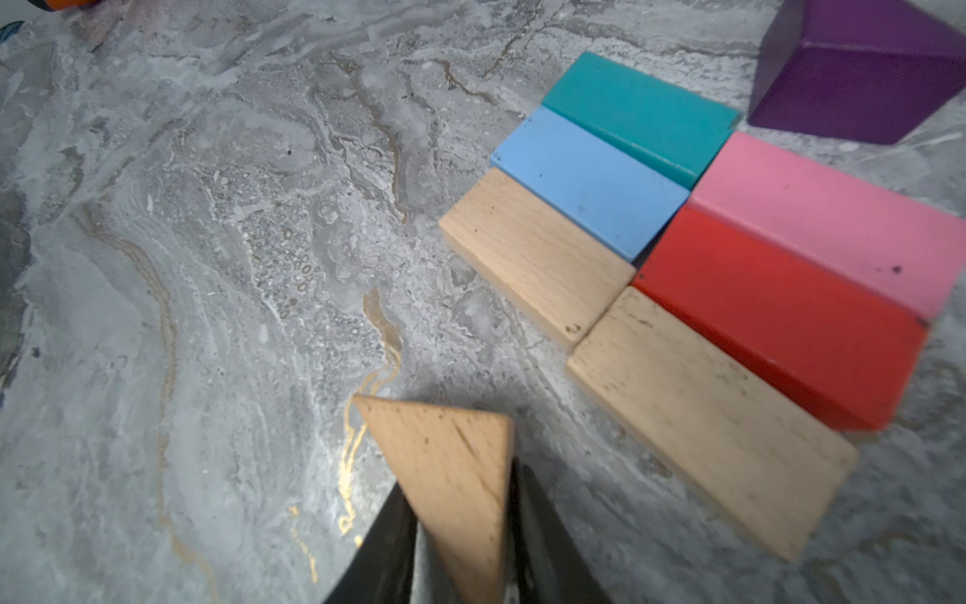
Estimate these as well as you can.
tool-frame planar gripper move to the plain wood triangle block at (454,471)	0.1 inches to the left, 0.7 inches up
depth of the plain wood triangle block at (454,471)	3.1 inches
